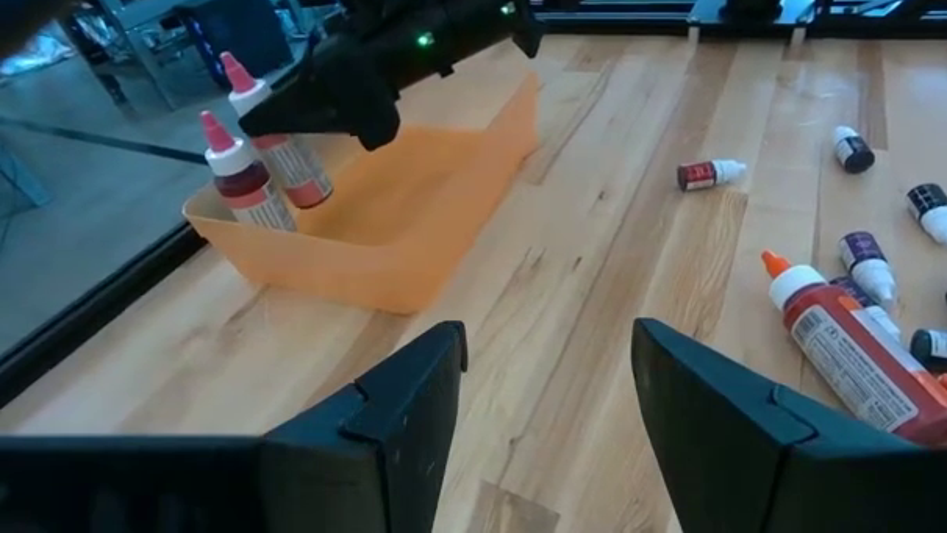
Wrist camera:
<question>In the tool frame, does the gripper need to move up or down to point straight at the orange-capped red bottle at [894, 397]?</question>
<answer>The gripper should go down.</answer>
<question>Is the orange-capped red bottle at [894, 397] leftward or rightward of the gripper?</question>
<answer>I'm going with right.</answer>
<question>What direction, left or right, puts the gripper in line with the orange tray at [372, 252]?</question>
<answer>Hmm, left.</answer>
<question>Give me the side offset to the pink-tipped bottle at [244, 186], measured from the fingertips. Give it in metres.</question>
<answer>0.186 m to the left or so.</answer>
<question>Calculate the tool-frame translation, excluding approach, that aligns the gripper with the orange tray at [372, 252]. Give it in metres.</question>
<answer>The gripper should go 0.084 m to the left and 0.040 m down.</answer>
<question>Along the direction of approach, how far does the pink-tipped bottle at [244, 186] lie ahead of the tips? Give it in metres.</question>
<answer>Roughly 0.239 m.</answer>
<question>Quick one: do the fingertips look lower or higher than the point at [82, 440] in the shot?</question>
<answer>In the shot, the fingertips appear higher than the point at [82, 440].</answer>
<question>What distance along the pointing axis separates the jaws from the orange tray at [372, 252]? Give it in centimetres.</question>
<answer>Close to 17.3 cm.</answer>
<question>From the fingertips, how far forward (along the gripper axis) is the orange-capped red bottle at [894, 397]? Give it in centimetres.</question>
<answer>The orange-capped red bottle at [894, 397]: 8.1 cm.</answer>
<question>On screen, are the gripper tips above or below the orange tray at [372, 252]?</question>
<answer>The gripper tips appear below the orange tray at [372, 252] in the shot.</answer>
